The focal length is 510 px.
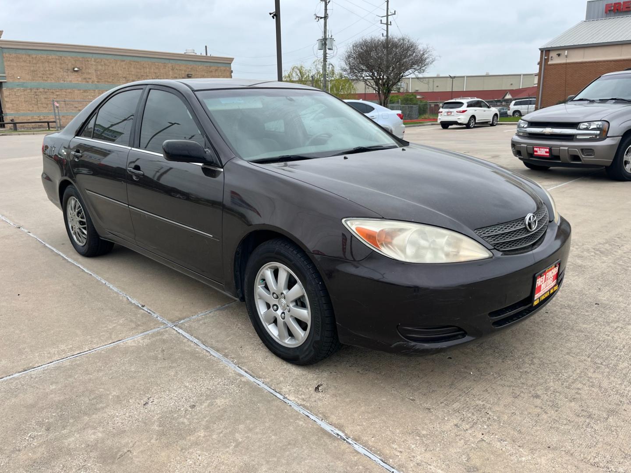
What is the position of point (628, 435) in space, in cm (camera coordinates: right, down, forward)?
(135, 86, 222)

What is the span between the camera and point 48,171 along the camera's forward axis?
5059mm

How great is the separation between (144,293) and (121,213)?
0.64 m

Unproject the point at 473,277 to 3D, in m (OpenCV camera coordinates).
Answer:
(0.71, 0.19, 2.32)

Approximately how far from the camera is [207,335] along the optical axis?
127 inches

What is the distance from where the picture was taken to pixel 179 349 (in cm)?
307

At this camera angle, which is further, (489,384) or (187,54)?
(187,54)

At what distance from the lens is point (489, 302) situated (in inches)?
93.9

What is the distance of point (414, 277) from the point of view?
2275mm

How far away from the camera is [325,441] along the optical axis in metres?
2.23

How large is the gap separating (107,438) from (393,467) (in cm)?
125

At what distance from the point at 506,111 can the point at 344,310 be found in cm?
4485

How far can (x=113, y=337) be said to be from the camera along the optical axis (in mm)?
3236

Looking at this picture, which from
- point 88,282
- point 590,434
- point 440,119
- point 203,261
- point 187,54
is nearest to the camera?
point 590,434

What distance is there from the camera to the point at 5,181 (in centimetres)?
954

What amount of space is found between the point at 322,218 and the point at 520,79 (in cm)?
8134

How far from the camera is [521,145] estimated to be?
816 centimetres

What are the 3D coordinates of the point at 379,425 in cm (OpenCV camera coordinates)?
(29, 86, 233)

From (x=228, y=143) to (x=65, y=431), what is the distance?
1.76m

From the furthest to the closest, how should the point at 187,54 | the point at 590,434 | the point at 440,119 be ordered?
the point at 187,54
the point at 440,119
the point at 590,434

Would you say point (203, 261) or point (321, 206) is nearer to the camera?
point (321, 206)

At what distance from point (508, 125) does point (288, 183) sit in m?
27.0

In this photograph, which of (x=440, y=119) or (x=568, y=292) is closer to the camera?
(x=568, y=292)
